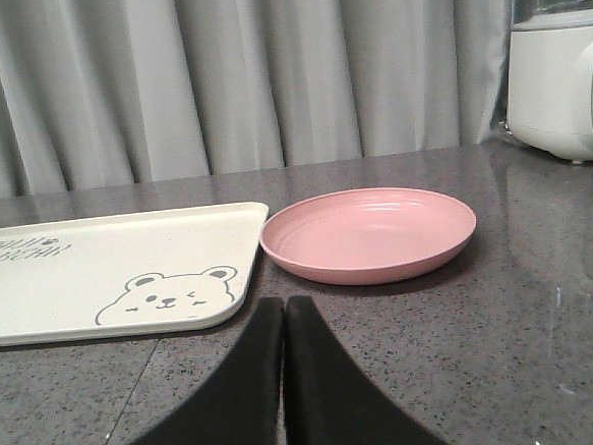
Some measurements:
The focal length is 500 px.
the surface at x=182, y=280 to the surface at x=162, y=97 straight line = 43 cm
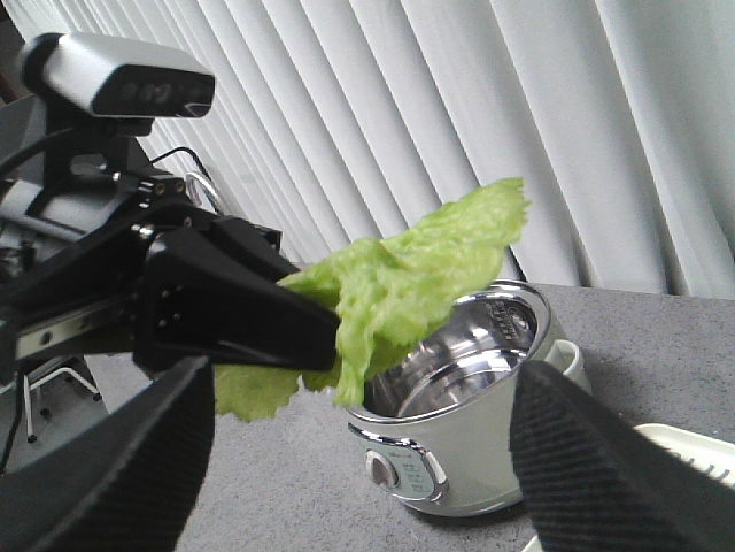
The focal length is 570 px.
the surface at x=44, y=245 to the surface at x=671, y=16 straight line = 59 cm
